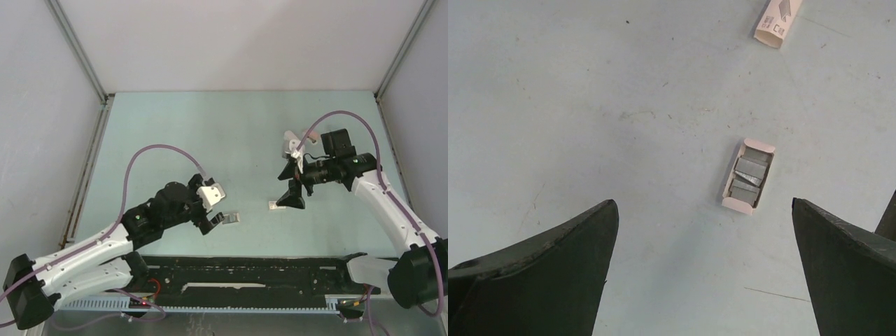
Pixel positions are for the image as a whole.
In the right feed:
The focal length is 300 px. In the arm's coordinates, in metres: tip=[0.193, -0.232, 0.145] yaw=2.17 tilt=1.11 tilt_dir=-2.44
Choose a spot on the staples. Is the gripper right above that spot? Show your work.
Staples: at (750, 172)
Spot straight below the gripper: (735, 218)
Gap right in the picture ≈ 0.016 m
Gap up in the picture ≈ 0.041 m
Picture right, in the arm's axes = (cos(yaw), sin(yaw)) = (cos(2.17), sin(2.17)) = (-0.564, 0.826)
Picture up, in the arm's axes = (-sin(yaw), cos(yaw)) = (-0.826, -0.564)
Move = gap right × picture right + gap up × picture up = 0.016 × (-0.564, 0.826) + 0.041 × (-0.826, -0.564) = (-0.043, -0.010) m
Target = tip + move = (0.193, -0.232) + (-0.043, -0.010) = (0.150, -0.242) m
Distance to move = √((-0.043)² + (-0.010)²) = 0.044 m
Lined up (within 0.02 m)? 0.044 ≥ 0.02, so no
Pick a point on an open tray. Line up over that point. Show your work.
Open tray: at (729, 202)
Spot straight below the gripper: (735, 218)
Gap right in the picture ≈ -0.004 m
Gap up in the picture ≈ 0.014 m
Picture right, in the arm's axes = (cos(yaw), sin(yaw)) = (cos(2.17), sin(2.17)) = (-0.564, 0.826)
Picture up, in the arm's axes = (-sin(yaw), cos(yaw)) = (-0.826, -0.564)
Move = gap right × picture right + gap up × picture up = -0.004 × (-0.564, 0.826) + 0.014 × (-0.826, -0.564) = (-0.009, -0.011) m
Target = tip + move = (0.193, -0.232) + (-0.009, -0.011) = (0.184, -0.243) m
Distance to move = √((-0.009)² + (-0.011)²) = 0.014 m
Lined up already (within 0.02 m)? 0.014 < 0.02, so yes
